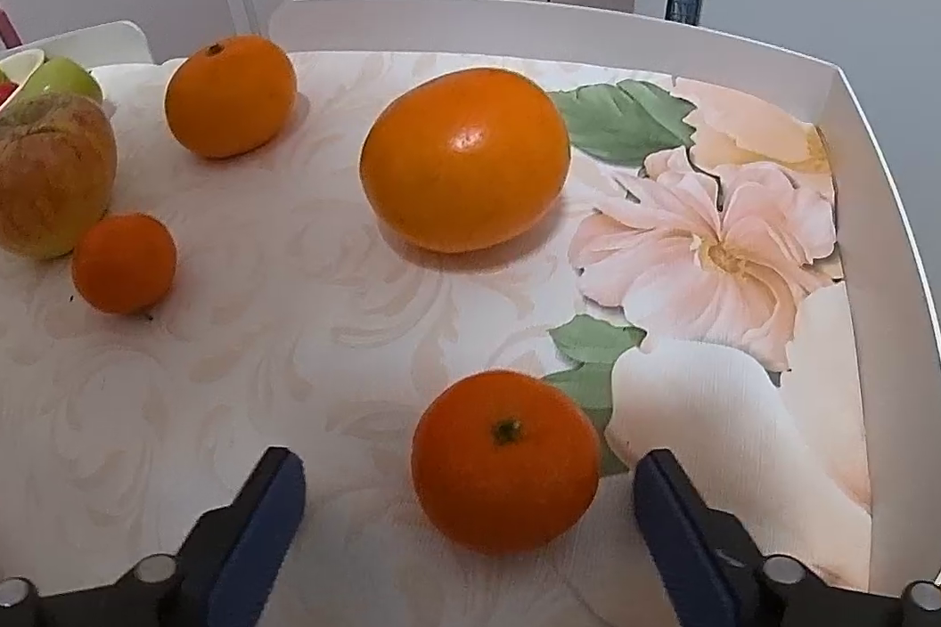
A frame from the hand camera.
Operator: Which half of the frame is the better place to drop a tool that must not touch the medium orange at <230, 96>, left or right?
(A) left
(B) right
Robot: B
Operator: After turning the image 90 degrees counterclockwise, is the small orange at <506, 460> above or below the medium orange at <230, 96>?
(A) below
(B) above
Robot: B
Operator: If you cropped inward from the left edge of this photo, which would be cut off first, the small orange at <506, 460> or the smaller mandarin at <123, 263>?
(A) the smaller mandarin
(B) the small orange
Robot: A
